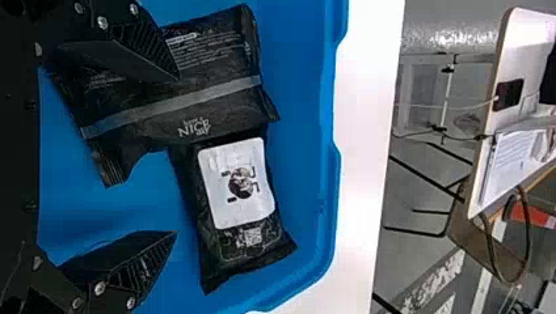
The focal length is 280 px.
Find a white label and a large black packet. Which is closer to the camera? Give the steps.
White label: pixel (230, 216), depth ≈ 22.4 cm
Large black packet: pixel (171, 98), depth ≈ 18.0 cm
Comparison: 18.0 < 22.4
Closer: large black packet
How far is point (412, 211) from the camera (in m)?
2.198
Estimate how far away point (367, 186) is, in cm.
39.7
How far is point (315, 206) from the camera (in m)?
0.242
